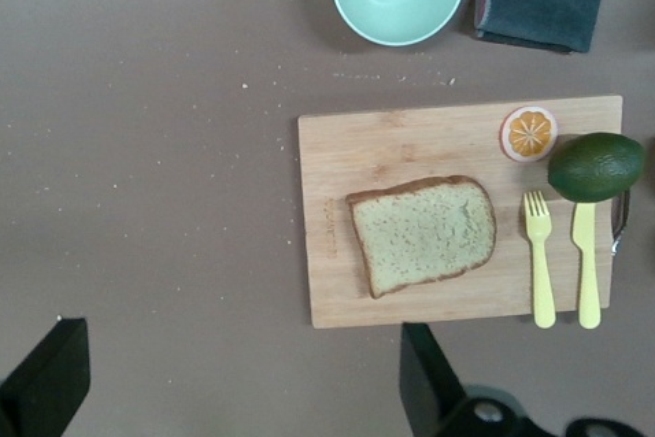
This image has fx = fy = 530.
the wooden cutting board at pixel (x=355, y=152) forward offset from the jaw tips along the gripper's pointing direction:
39 centimetres
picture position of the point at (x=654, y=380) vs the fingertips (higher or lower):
Lower
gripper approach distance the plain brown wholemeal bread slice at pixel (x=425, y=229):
38 centimetres
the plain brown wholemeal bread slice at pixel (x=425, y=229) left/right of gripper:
Right
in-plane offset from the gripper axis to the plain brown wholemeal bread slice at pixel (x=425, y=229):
Right by 16 centimetres / down by 7 centimetres
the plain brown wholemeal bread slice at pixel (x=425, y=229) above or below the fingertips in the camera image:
Above
